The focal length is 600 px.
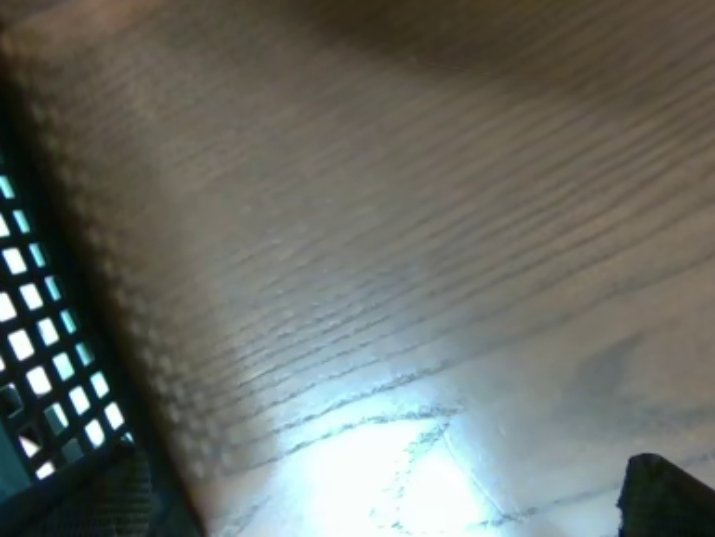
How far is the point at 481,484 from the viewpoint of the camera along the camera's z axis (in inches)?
9.16

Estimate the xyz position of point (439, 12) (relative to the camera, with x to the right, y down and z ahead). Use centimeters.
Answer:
(2.8, -8.8, 20.5)

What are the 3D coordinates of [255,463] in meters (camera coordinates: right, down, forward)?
(-0.040, 0.077, 0.239)

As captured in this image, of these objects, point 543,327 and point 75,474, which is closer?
point 75,474

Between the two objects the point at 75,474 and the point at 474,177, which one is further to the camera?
the point at 474,177

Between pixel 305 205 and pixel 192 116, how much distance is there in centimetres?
5.1

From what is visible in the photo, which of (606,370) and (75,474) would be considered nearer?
(75,474)

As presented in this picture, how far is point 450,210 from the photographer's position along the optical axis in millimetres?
216

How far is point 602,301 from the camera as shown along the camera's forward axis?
0.217 metres

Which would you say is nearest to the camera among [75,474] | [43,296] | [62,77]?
[75,474]

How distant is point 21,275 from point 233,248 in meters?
0.069

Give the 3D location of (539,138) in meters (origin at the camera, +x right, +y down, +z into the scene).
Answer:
(0.064, -0.046, 0.209)

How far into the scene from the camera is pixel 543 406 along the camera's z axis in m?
0.225

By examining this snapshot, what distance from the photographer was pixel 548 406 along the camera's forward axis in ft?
0.739

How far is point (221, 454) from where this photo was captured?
239 mm

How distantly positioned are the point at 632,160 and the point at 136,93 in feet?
0.582

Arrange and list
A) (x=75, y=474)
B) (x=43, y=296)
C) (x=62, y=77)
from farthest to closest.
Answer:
(x=62, y=77) > (x=43, y=296) > (x=75, y=474)

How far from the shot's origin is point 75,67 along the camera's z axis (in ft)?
0.717

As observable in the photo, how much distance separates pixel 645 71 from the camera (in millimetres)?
203

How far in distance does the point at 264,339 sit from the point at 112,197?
0.076 m

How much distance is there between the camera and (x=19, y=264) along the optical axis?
19.1cm

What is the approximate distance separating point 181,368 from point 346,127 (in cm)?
11.1

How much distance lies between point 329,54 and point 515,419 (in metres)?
0.150
